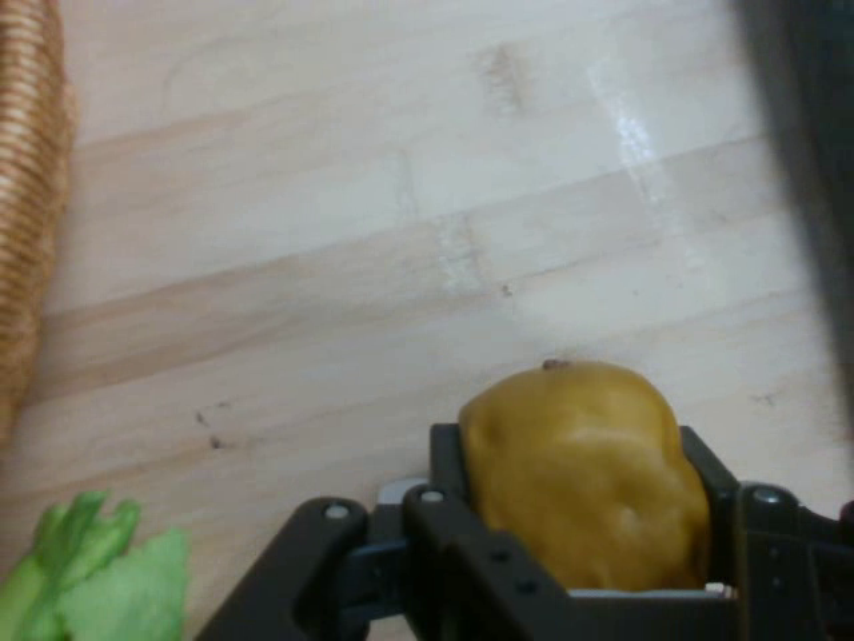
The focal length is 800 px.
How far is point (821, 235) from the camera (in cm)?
24.4
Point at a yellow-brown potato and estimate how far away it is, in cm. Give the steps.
Pixel: (587, 476)
Endpoints: (472, 500), (691, 465)
Size in the image = √((691 − 472)² + (500 − 465)²) = 222 px
Actual size ≈ 4.2 cm
Distance = focal length × actual size / size in the image = 800 × 4.2 / 222 = 15.1 cm
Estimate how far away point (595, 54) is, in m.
0.251
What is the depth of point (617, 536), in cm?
14.3
